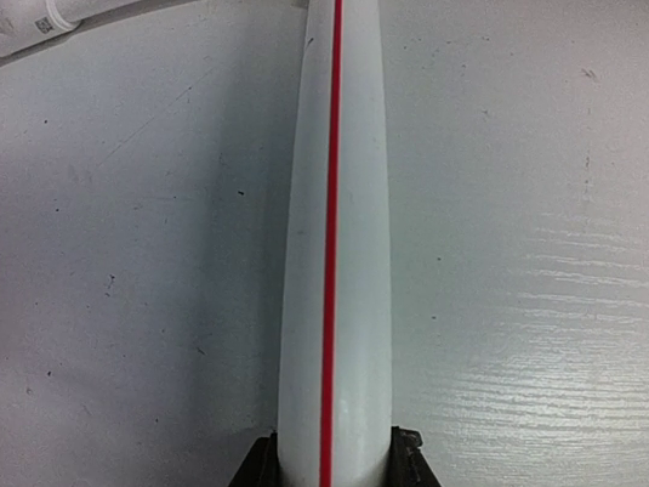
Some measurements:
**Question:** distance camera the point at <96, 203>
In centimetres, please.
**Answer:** About 13.5 centimetres.

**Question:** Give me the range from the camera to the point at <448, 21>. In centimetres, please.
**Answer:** About 14.1 centimetres.

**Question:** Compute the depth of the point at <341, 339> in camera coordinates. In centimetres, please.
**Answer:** About 8.8 centimetres.

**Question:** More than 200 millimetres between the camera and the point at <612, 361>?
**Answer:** No.

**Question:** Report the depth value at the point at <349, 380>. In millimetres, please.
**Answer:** About 84 millimetres.

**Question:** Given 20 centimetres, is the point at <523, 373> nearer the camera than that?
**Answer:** Yes.

